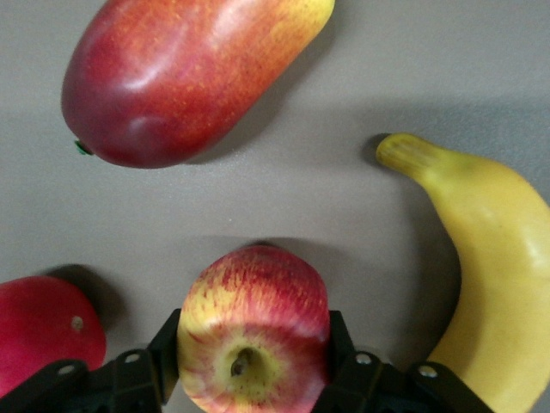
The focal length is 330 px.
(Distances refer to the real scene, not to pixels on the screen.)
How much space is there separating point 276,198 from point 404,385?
0.102m

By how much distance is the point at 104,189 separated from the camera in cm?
18.6

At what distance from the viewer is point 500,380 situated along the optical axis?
0.137m

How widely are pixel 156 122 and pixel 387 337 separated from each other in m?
0.159

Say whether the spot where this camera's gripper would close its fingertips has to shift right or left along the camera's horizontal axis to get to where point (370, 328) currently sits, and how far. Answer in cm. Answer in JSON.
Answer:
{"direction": "right", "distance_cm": 6.2}

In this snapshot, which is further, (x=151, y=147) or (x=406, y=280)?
(x=406, y=280)

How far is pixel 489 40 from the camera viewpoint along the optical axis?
0.484 feet

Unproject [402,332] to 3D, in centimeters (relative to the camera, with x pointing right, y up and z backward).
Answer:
(6.8, -6.7, -18.1)

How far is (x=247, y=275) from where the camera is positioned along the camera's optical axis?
0.435 ft

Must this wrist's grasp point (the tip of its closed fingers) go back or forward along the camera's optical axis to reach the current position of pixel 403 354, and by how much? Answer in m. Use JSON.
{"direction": "forward", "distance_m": 0.020}

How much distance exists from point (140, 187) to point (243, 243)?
6.5 cm

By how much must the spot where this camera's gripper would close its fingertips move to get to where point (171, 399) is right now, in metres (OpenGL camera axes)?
(-0.057, -0.058, -0.046)

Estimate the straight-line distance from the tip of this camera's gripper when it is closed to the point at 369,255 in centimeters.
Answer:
7.1

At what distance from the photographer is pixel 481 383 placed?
5.54 inches

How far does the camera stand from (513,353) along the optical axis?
0.440 ft

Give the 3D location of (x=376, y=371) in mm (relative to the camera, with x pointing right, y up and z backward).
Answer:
(32, -52, -107)

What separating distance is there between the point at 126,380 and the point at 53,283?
109 mm

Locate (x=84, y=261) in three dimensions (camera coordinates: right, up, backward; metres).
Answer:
(-0.115, -0.031, -0.197)

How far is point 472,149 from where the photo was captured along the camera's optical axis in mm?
158

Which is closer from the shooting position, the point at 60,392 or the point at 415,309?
the point at 60,392

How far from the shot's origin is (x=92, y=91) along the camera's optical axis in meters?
0.121

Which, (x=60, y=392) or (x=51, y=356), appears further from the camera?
(x=51, y=356)

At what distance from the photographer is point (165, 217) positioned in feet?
0.607

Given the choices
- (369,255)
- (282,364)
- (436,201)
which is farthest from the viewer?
(369,255)

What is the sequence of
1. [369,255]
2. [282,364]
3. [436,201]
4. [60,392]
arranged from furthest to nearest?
1. [369,255]
2. [436,201]
3. [282,364]
4. [60,392]

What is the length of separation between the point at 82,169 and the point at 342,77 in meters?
0.149

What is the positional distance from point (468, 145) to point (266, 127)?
0.098 metres
